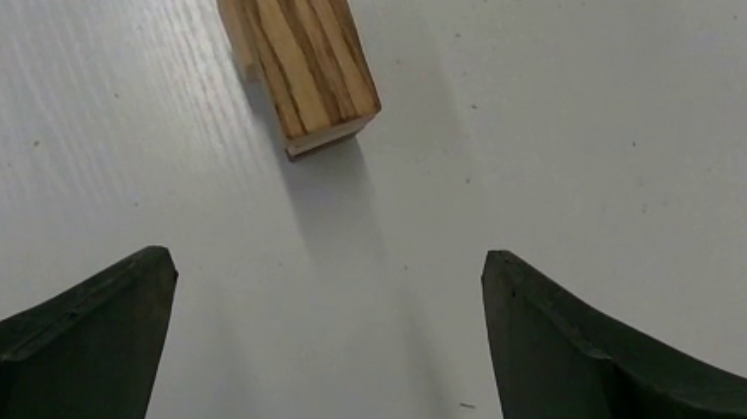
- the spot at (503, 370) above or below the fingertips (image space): below
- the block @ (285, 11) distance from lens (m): 0.19
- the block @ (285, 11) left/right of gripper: left
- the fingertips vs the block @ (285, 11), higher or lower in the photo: lower
